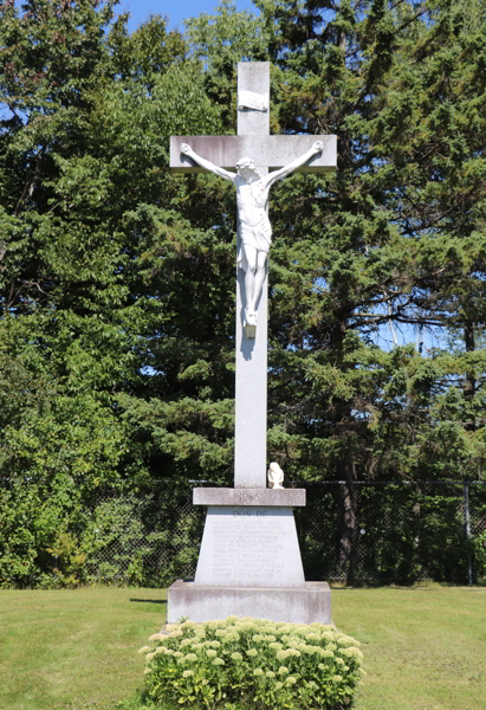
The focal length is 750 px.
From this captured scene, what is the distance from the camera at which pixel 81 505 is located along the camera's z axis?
13609mm

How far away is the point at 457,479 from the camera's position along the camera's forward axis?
15492 millimetres

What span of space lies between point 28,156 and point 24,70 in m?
2.05

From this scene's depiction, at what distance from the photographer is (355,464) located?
561 inches

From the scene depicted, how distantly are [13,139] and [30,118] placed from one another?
2.11 feet

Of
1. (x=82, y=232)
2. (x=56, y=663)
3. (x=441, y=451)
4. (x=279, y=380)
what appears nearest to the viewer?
(x=56, y=663)

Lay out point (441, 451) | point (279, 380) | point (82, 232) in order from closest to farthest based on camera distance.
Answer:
1. point (441, 451)
2. point (279, 380)
3. point (82, 232)

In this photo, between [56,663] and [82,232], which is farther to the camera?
[82,232]

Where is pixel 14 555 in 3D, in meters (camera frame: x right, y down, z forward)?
(-4.02, 3.53, 13.27)

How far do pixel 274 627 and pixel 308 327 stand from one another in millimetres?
8058

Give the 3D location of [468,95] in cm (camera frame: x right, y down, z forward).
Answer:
(425, -488, 1416)

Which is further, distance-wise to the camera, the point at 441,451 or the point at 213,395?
the point at 213,395

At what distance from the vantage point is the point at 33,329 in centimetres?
1642

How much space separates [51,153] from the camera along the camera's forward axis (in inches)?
710

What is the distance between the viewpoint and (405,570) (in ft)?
45.9

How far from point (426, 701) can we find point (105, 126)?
15171 mm

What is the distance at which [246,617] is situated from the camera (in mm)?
6398

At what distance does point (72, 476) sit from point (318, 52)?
30.9ft

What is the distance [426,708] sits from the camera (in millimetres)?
5742

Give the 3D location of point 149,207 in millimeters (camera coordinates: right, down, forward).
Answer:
(-1877, -2958, 15125)

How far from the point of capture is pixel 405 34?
1778cm

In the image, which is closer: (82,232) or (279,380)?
(279,380)

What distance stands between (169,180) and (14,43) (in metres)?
5.43
